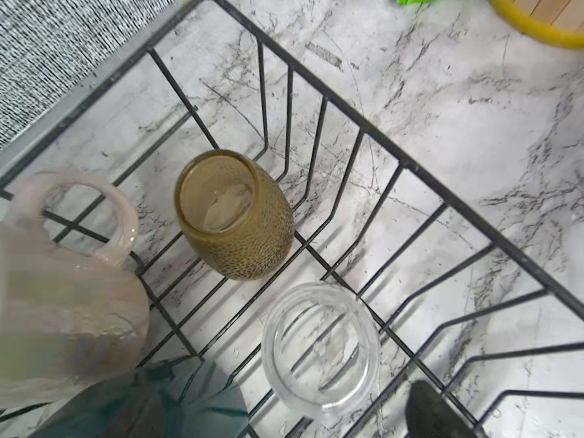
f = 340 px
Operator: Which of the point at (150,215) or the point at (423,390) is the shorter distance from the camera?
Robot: The point at (423,390).
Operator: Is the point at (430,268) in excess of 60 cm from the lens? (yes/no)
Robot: No.
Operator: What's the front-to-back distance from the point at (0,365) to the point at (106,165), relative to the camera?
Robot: 15.0 cm.
